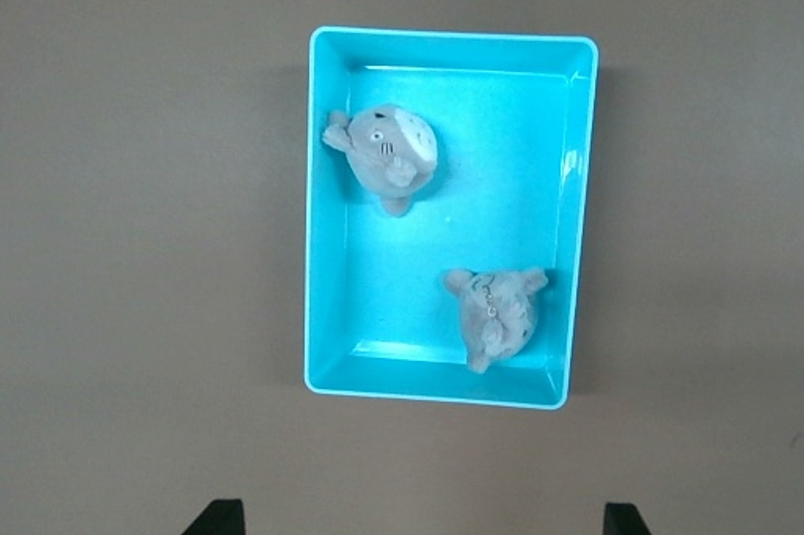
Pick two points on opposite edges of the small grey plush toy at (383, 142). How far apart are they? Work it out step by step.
Actual size ≈ 8.5 cm
Edges: (357, 115), (423, 184)
Size in the image = sqrt((423 - 357)^2 + (184 - 115)^2) = 95 px
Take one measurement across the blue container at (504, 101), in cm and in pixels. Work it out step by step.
Actual size ≈ 32.6 cm
Edges: (435, 399), (455, 32)
Size in the image = sqrt((455 - 435)^2 + (399 - 32)^2) = 368 px
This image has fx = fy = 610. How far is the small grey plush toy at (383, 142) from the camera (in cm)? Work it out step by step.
Depth = focal length * actual size / size in the image = 610 * 8.5 / 95 = 54.6 cm
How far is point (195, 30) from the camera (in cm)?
60.9
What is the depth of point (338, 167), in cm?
60.0
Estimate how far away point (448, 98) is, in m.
0.611
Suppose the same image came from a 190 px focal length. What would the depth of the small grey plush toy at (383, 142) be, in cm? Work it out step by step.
Depth = focal length * actual size / size in the image = 190 * 8.5 / 95 = 17.0 cm
